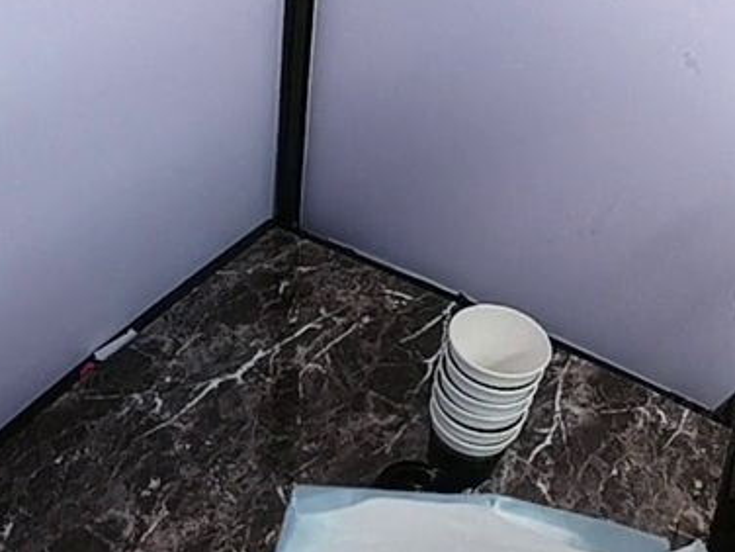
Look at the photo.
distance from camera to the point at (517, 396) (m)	0.534
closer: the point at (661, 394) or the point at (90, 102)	point at (90, 102)
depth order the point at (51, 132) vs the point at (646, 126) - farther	point at (646, 126)
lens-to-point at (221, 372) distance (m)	0.754
